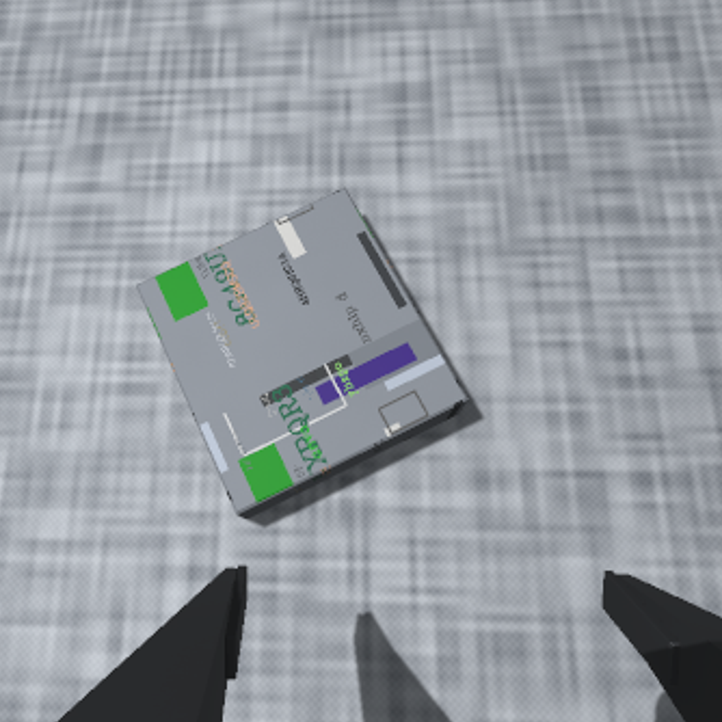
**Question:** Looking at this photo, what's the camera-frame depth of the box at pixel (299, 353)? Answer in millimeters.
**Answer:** 228 mm

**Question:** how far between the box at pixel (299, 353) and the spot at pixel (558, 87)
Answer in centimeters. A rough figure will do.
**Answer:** 15 cm

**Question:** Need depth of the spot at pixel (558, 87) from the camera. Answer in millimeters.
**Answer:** 284 mm

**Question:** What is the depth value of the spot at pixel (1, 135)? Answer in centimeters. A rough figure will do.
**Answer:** 28 cm

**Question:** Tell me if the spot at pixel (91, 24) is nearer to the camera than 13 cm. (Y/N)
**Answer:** N

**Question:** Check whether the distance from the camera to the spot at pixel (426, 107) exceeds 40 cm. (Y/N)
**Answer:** N

